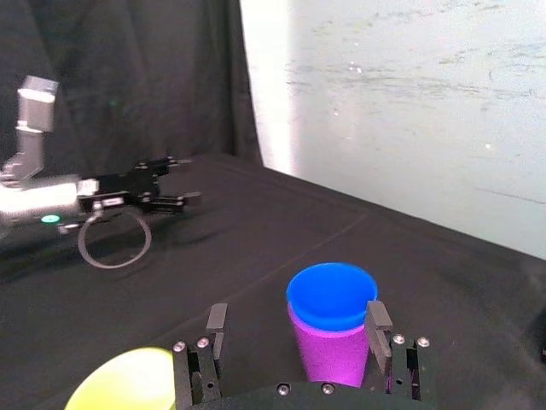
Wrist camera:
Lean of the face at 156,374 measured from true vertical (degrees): 15
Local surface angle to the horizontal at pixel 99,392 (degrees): 70
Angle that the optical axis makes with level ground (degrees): 25
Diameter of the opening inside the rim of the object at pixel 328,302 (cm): 5.8
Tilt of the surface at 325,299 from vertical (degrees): 8
